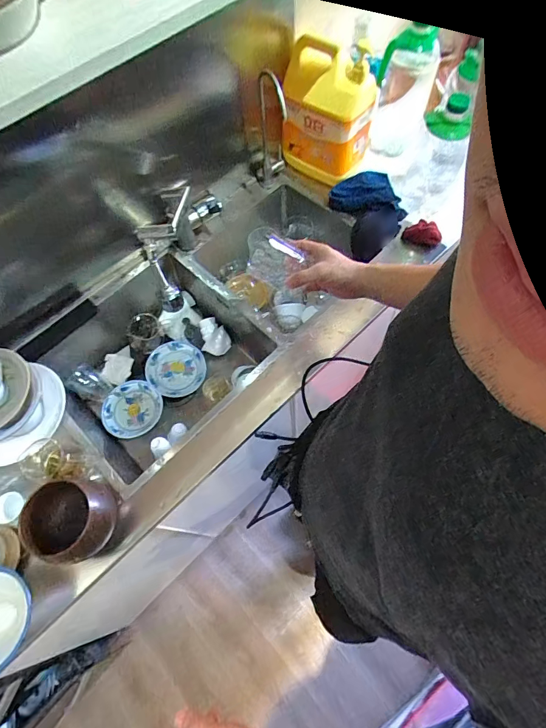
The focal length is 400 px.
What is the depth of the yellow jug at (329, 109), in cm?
92.1
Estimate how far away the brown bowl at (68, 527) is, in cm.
66.5
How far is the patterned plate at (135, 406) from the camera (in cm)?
97.5
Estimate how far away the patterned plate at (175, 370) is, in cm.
100.2
